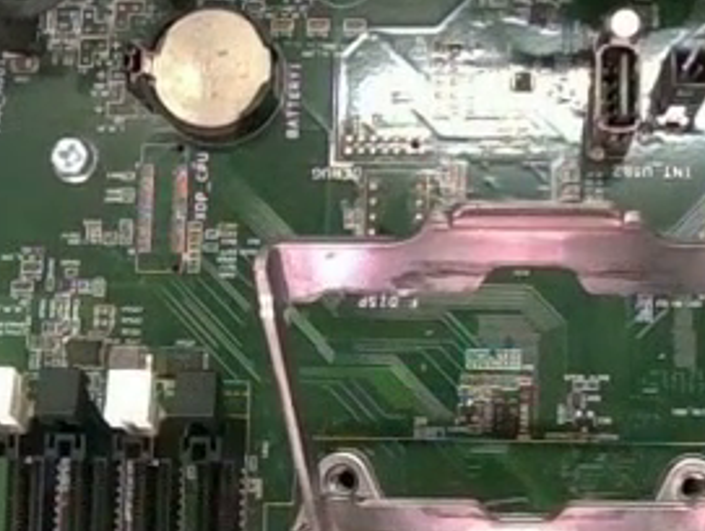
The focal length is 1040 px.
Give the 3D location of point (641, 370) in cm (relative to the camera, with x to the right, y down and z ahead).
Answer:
(4.7, 1.7, 16.2)

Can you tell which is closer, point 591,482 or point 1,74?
point 591,482

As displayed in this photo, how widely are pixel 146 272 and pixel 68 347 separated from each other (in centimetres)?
1.8

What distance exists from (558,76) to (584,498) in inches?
2.73

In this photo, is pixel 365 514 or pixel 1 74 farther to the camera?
pixel 1 74

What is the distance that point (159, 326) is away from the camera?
173 millimetres

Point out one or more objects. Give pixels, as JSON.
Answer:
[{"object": "raised metal load plate", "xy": [521, 258]}]

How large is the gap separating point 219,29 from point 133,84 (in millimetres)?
17

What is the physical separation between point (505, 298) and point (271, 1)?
0.06m

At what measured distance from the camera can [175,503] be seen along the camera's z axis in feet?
0.54

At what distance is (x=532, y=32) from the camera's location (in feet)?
0.57

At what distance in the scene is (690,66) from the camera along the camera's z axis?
0.532ft

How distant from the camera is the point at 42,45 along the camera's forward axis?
18.3cm

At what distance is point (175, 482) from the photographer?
0.17 meters

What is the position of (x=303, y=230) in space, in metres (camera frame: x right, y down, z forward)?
(-0.008, -0.006, 0.173)

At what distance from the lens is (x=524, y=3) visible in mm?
174

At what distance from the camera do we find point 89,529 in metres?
0.17
